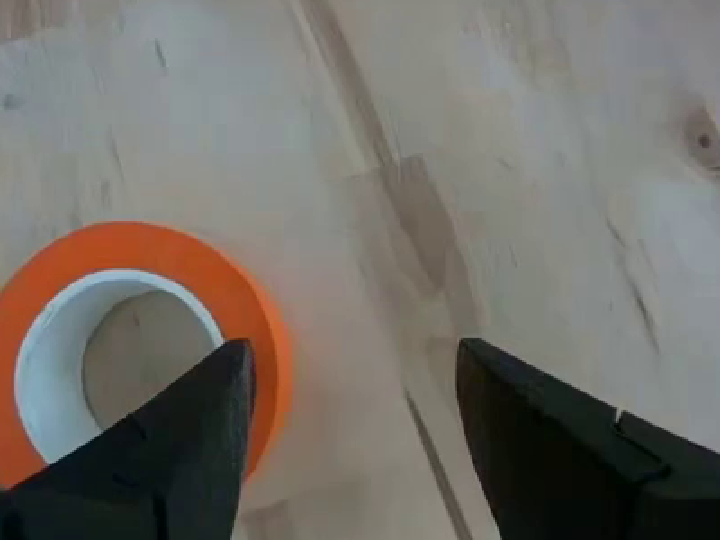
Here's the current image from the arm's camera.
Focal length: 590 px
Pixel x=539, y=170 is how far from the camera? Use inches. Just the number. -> 5
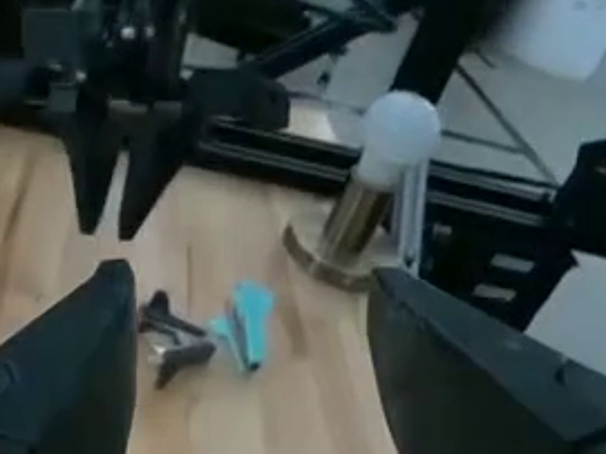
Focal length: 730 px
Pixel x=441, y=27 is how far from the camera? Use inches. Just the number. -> 26
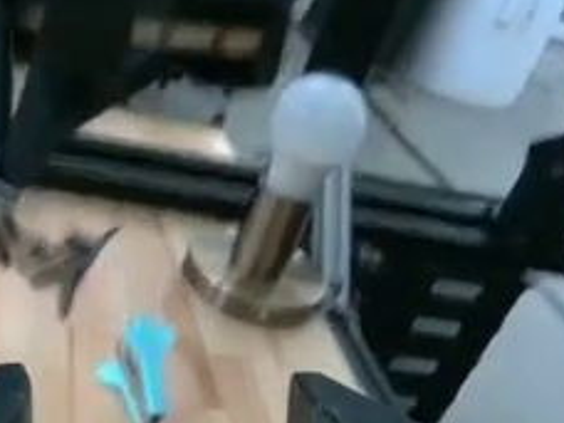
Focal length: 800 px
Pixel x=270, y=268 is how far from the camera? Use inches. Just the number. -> 22
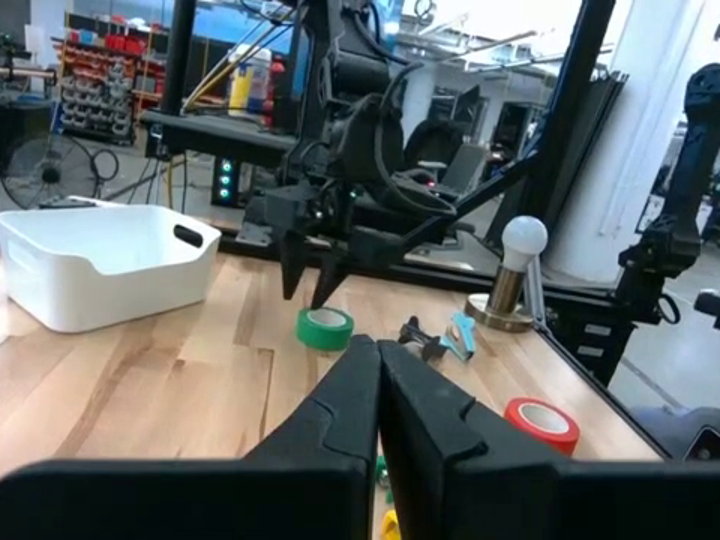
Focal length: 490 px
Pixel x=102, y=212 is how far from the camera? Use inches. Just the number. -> 22
